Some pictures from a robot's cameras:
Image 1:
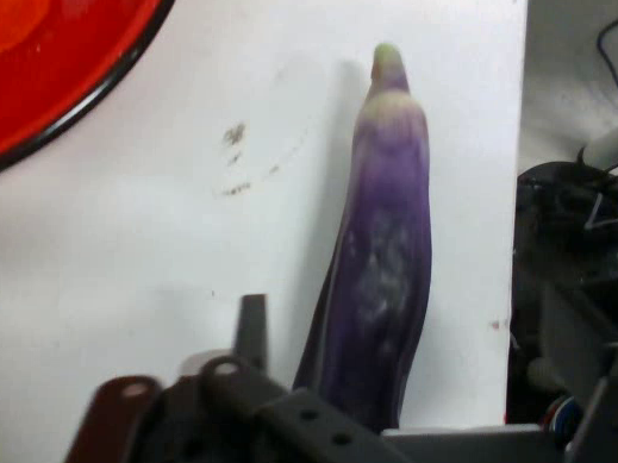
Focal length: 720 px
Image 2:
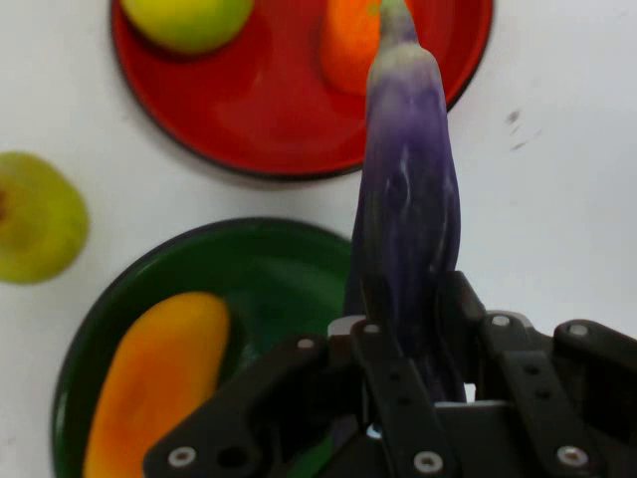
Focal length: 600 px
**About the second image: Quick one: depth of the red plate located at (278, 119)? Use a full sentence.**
From the lens, the red plate located at (278, 119) is about 39.0 cm away.

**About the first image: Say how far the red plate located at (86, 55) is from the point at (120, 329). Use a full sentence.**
Between the red plate located at (86, 55) and the point at (120, 329), the distance is 9.0 cm.

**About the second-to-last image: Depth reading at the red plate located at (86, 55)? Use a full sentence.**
The distance from the camera to the red plate located at (86, 55) is 23.2 cm.

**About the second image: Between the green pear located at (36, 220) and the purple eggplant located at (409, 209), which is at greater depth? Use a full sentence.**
Of the pair the green pear located at (36, 220) and the purple eggplant located at (409, 209), the one farther out is the green pear.

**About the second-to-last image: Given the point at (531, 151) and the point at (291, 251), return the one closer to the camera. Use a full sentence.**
Out of the point at (531, 151) and the point at (291, 251), closest to the camera is the point at (291, 251).

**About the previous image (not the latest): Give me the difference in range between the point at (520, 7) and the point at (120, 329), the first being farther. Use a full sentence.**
Subtracting the depth of the point at (120, 329) from that of the point at (520, 7) gives 4.3 cm.

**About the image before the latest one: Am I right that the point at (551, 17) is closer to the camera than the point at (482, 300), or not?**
no

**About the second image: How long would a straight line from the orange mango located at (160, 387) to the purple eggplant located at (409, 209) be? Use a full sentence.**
Measured point to point, the orange mango located at (160, 387) and the purple eggplant located at (409, 209) are 19.2 cm apart.

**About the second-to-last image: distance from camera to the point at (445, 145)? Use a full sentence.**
The point at (445, 145) sits 26.5 cm from the camera.

